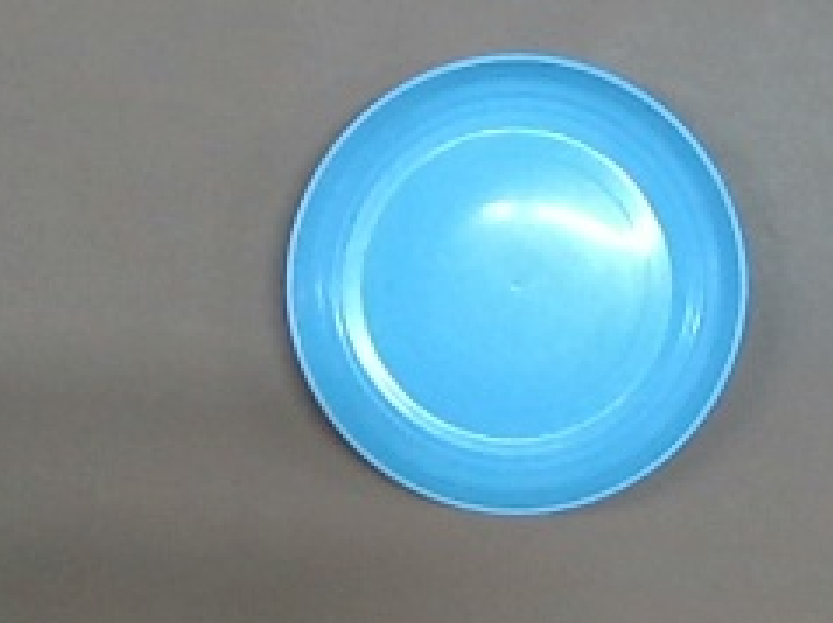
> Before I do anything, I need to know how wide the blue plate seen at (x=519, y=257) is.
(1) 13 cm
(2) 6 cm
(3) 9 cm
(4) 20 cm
(4)
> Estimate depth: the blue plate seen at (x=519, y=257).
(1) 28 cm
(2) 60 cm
(2)
